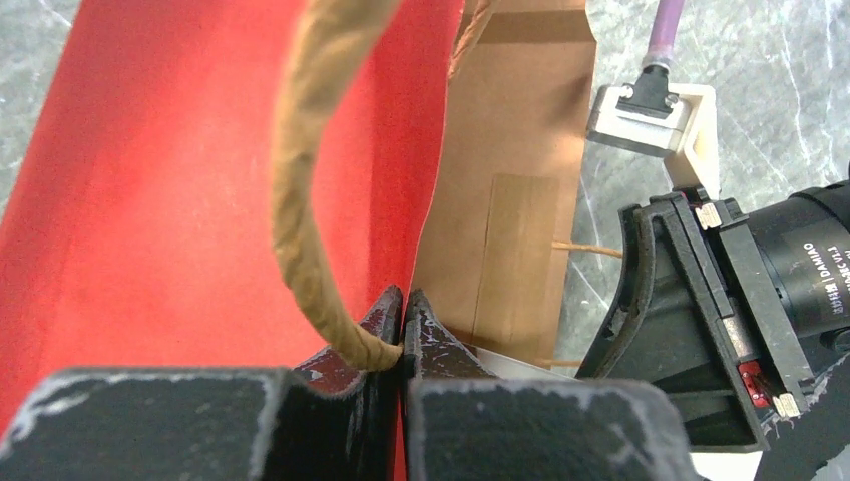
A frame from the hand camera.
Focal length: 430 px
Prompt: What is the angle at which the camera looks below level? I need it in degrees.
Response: 78 deg

